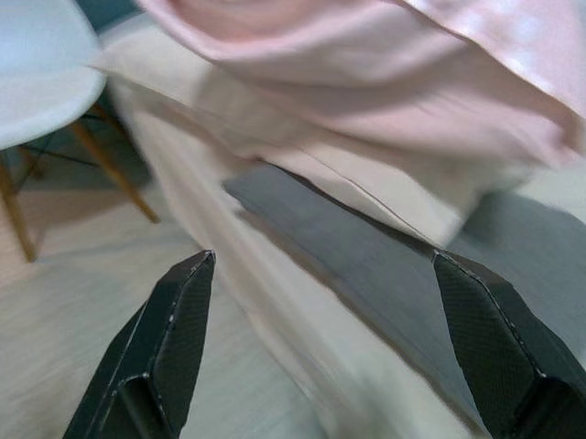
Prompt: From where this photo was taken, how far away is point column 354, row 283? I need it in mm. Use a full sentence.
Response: From the lens, point column 354, row 283 is about 342 mm away.

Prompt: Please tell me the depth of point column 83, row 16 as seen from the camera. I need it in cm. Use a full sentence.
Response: Measured from the camera, point column 83, row 16 is 89 cm away.

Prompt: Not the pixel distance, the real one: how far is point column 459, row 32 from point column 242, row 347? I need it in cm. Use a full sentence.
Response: Going straight from point column 459, row 32 to point column 242, row 347 covers 80 cm.

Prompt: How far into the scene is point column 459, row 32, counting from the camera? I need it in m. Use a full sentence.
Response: The range from the camera to point column 459, row 32 is 0.21 m.

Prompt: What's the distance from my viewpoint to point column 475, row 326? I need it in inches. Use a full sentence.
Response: Point column 475, row 326 sits 3 in from the camera.

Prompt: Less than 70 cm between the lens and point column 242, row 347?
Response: No

